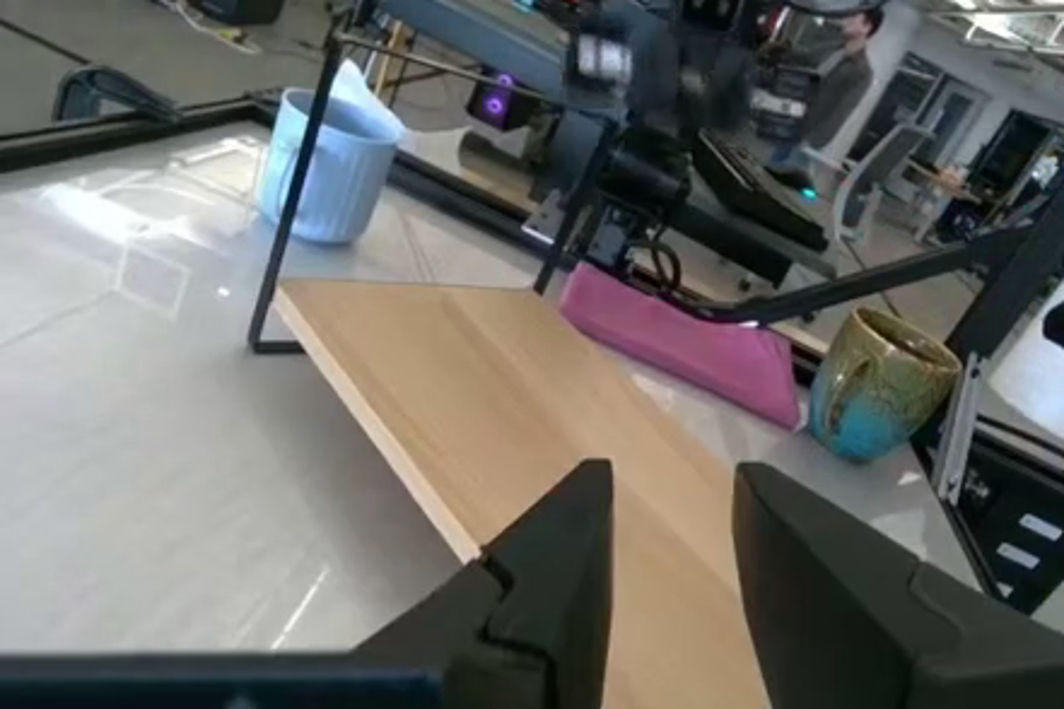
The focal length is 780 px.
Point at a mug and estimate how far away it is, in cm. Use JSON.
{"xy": [884, 382], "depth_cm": 64.9}
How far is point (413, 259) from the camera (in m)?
0.646
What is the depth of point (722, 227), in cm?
102.8
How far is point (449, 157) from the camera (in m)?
0.859
